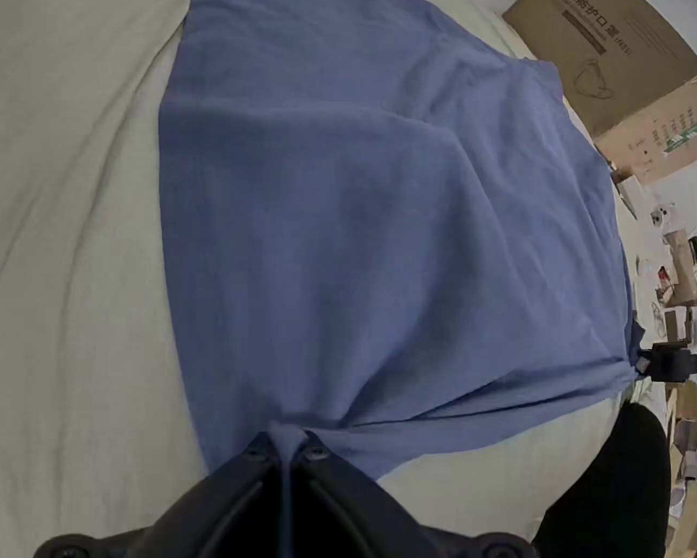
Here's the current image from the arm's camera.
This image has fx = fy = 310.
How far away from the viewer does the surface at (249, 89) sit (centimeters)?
roughly 13.9 centimeters

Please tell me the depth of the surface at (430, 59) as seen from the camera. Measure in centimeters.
roughly 20.0 centimeters

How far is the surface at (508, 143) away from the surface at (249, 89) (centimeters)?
roughly 19.6 centimeters

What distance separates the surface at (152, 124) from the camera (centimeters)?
roughly 11.5 centimeters

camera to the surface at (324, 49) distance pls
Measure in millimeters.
roughly 167 millimeters

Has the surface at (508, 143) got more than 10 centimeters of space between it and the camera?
yes

